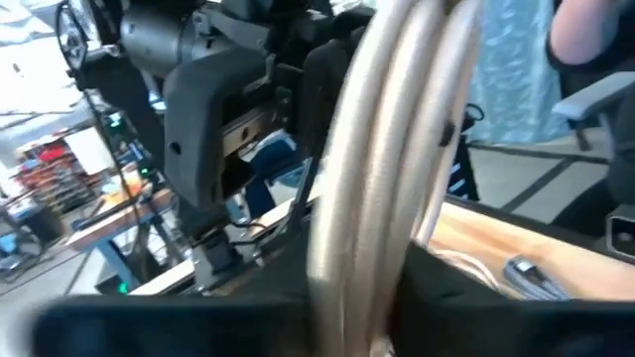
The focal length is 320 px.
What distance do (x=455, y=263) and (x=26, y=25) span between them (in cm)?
480.3

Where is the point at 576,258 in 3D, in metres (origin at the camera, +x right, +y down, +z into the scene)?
(0.298, 0.089, 0.368)

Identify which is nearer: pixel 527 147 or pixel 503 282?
pixel 503 282

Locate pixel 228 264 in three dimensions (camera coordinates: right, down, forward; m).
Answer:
(-0.175, 0.160, 0.617)

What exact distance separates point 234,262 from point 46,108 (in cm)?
442.6

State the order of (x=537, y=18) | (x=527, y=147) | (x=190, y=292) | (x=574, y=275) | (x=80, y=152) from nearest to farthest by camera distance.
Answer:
1. (x=574, y=275)
2. (x=190, y=292)
3. (x=537, y=18)
4. (x=80, y=152)
5. (x=527, y=147)

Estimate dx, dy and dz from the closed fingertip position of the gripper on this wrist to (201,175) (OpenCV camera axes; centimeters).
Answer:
(-5.8, -2.2, 2.1)

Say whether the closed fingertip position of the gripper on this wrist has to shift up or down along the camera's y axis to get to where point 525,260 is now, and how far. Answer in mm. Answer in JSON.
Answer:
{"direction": "down", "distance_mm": 78}

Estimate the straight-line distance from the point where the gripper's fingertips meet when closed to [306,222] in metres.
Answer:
0.58

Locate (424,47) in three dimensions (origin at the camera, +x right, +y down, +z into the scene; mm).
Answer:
(21, -27, 65)

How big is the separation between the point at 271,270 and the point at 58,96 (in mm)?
4883

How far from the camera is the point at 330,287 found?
0.215ft

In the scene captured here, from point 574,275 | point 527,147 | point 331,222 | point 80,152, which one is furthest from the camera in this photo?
point 527,147

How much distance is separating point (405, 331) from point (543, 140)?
2.60 m

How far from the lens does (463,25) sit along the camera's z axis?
6.7 centimetres

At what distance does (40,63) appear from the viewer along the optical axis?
3.58 meters

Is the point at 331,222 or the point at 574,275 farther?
the point at 574,275

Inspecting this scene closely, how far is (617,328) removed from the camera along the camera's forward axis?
0.120 feet

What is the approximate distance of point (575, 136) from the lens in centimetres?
213.8

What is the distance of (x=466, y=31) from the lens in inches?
2.63

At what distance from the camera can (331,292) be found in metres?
0.07

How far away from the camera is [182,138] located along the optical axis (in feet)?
0.42

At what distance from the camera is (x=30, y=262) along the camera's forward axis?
3.85 m

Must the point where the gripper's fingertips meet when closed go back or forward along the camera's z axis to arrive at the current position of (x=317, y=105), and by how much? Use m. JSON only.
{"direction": "forward", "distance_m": 0.053}

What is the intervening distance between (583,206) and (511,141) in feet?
6.36

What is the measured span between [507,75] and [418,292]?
8.071 feet
